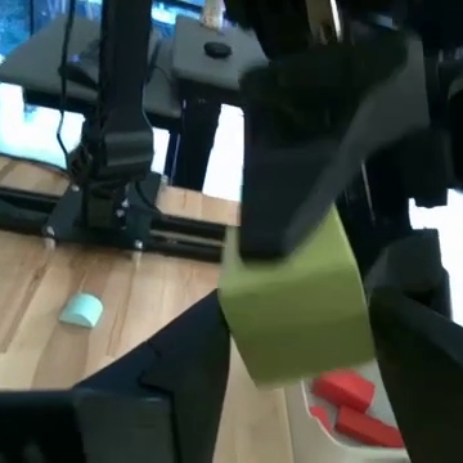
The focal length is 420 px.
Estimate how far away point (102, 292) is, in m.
0.493
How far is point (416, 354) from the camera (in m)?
0.079
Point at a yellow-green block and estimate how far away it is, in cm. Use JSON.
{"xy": [293, 306], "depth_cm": 9.6}
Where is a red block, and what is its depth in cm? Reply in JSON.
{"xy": [342, 387], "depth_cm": 43.2}
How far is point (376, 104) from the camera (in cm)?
13.0
